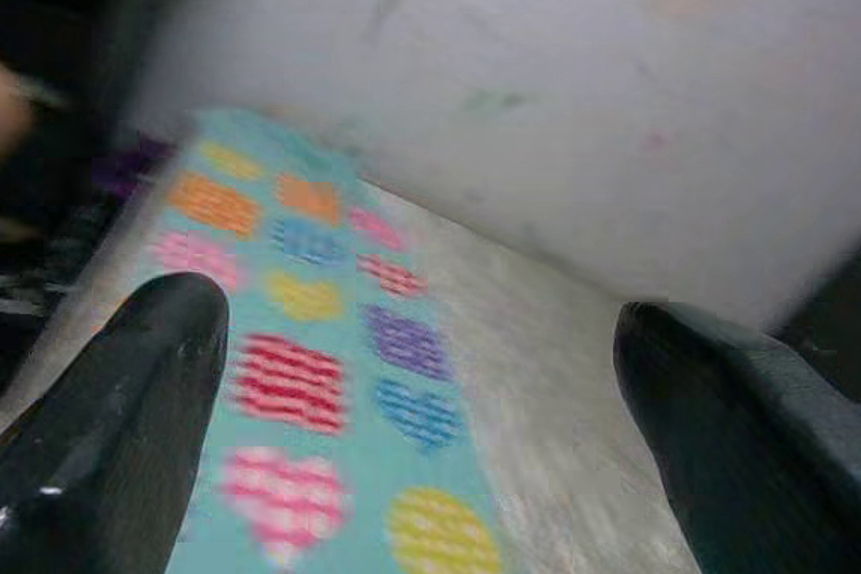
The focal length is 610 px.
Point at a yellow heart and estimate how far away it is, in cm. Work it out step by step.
Location: (308, 301)
Endpoints: (269, 290), (342, 308)
Size in pixels = √((342 - 269)² + (308 - 290)²) = 75 px
Physical size ≈ 11.0 cm
Depth = focal length · physical size / size in pixels = 610 · 11.0 / 75 = 89.5 cm
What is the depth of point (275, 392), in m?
0.670
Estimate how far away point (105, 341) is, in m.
0.073
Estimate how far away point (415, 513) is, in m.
0.630
